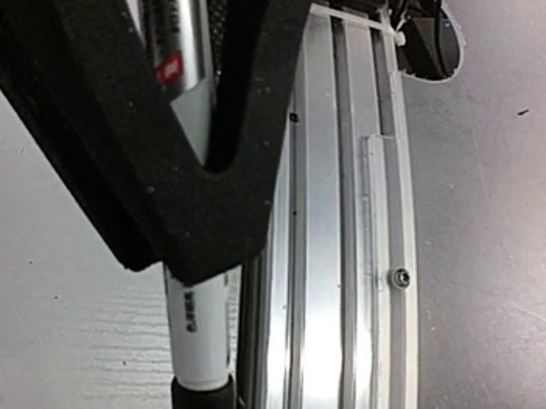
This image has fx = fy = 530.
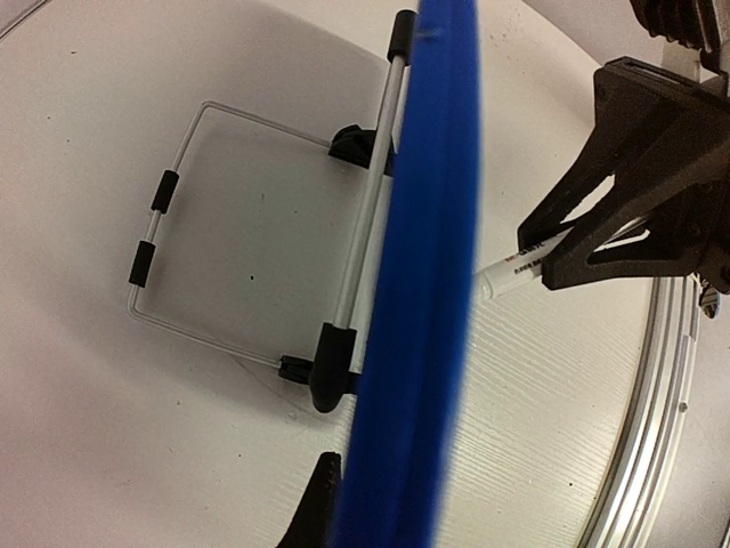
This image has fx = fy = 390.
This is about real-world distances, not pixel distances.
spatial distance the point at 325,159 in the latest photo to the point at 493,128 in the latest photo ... 168 millimetres
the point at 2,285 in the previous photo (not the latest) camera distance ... 218 millimetres
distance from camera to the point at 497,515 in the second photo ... 234 millimetres
